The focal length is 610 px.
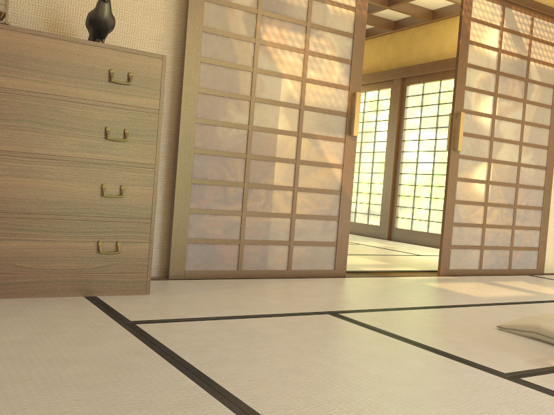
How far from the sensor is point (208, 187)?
3.69 meters

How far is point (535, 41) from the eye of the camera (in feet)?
17.0

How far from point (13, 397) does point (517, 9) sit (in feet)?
16.0

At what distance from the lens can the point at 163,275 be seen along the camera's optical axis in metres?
3.68

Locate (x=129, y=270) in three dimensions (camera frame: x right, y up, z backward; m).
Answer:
(-0.72, -0.31, -2.96)

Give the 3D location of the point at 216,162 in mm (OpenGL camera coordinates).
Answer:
(-367, 277, -3704)

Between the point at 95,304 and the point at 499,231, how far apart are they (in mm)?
3603

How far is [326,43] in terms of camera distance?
13.3 feet

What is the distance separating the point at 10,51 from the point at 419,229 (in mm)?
6159

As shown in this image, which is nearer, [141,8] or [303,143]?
[141,8]

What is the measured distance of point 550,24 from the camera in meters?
5.27

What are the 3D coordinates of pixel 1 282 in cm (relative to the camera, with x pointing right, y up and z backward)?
(-121, -33, -267)

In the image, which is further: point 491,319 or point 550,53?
point 550,53

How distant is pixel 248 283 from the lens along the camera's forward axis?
3.62 metres

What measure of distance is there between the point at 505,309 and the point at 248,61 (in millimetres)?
2114

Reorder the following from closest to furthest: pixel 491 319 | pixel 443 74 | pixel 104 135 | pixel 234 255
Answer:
1. pixel 104 135
2. pixel 491 319
3. pixel 234 255
4. pixel 443 74

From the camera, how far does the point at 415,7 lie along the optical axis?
7.63 m

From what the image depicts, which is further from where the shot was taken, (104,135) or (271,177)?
(271,177)

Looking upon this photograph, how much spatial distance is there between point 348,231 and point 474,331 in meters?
1.61

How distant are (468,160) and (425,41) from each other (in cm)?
362

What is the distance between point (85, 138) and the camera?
2.82 metres

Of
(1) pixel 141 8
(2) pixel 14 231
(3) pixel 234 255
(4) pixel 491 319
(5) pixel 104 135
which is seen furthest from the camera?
(3) pixel 234 255

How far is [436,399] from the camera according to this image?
69.2 inches
